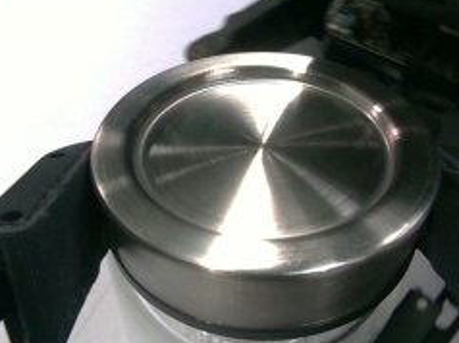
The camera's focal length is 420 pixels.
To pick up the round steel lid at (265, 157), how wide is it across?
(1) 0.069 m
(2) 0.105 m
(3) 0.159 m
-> (1) 0.069 m
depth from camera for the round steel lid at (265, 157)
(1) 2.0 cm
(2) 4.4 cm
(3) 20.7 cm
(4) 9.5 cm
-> (4) 9.5 cm
